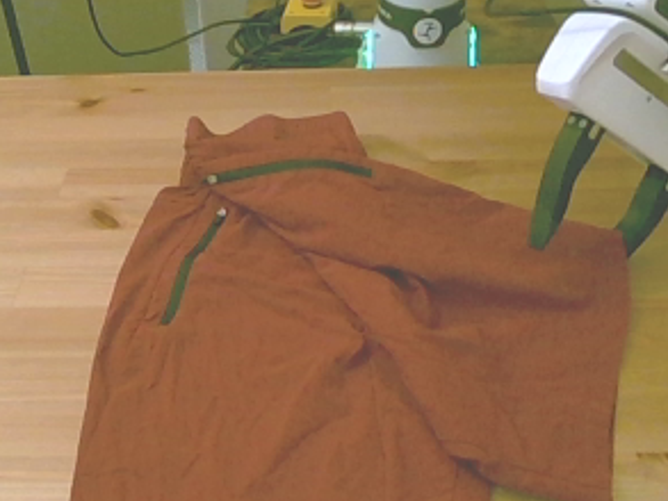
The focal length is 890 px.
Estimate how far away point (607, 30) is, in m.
0.616
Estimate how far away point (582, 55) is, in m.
0.616
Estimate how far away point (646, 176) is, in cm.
70.0
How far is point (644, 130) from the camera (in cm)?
65.6
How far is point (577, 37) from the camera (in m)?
0.628
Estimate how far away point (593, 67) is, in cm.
62.4
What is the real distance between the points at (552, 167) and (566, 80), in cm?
7.2
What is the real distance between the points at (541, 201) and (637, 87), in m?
0.107
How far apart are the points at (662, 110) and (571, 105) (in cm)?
7.2
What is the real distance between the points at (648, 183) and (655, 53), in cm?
11.2
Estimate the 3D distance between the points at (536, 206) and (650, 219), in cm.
10.0
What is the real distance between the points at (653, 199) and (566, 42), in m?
0.151
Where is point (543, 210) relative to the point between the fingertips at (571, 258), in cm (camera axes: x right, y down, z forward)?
-2.8, -3.8, -2.4
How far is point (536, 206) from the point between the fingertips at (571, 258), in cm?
5.4
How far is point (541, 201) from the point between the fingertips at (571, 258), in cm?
5.6
